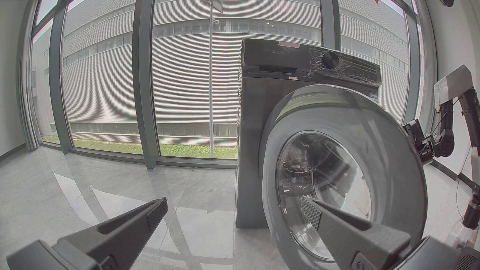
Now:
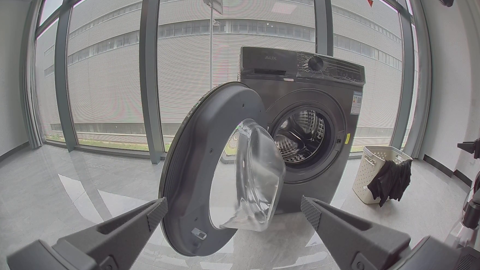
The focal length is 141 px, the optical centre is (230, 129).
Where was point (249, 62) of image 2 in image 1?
[253, 58]
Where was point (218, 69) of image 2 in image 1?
[218, 68]
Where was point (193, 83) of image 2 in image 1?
[190, 83]
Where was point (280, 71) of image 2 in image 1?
[289, 69]
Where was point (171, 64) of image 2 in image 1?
[168, 64]
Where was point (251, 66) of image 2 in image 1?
[254, 62]
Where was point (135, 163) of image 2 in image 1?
[130, 168]
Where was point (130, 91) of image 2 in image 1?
[125, 92]
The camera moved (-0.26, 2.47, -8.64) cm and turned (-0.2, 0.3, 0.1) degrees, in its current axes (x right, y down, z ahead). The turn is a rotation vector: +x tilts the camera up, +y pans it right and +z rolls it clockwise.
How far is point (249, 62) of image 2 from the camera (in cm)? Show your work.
In image 1: (253, 58)
Lens distortion: too large to triangulate
Depth by eye ≈ 48.3 cm
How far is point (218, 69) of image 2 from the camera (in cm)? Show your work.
In image 1: (218, 68)
Lens distortion: small
Corrected for the turn = (218, 68) rotated by (0.2, -0.3, -0.1) degrees = (217, 67)
Parallax in y = 67 - 69 = -2 px, too small to triangulate
Depth by eye ≈ 112.0 cm
